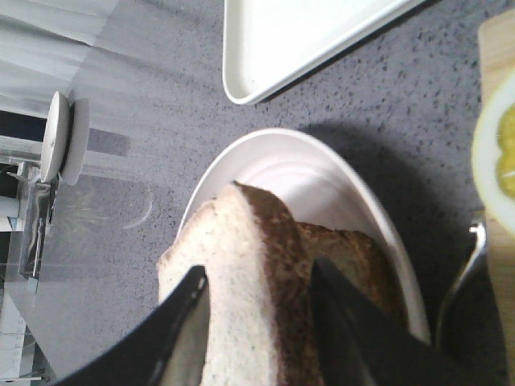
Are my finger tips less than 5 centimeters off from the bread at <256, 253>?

Yes.

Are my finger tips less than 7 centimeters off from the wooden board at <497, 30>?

No.

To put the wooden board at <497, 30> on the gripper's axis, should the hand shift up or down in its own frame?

Up.

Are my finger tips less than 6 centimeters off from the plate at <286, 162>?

No.

